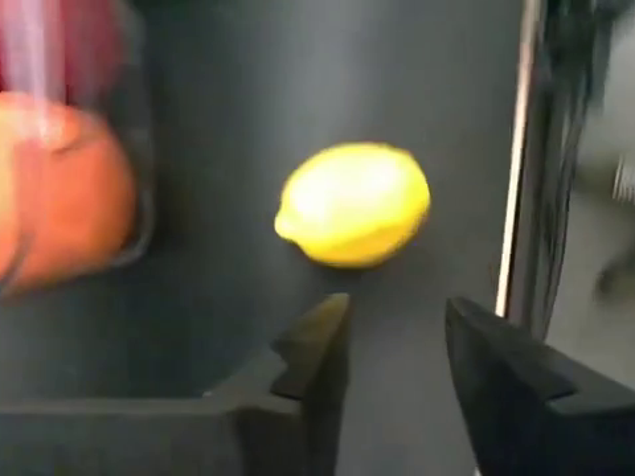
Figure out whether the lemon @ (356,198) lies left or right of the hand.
Left
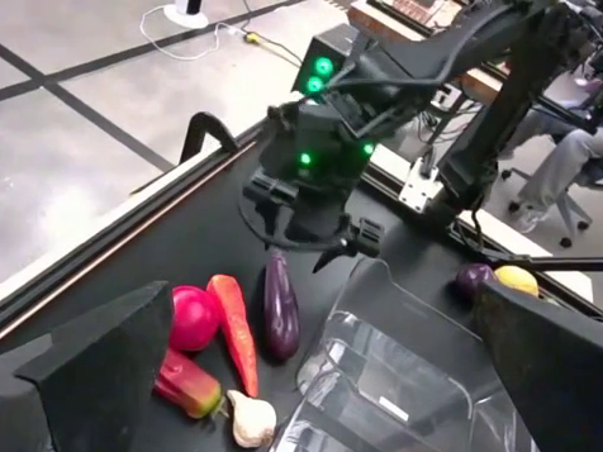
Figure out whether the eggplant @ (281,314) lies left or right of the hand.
Left
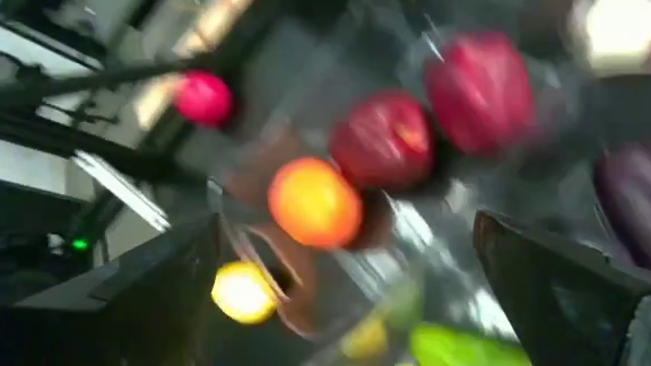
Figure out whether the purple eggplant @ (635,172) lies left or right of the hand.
Right
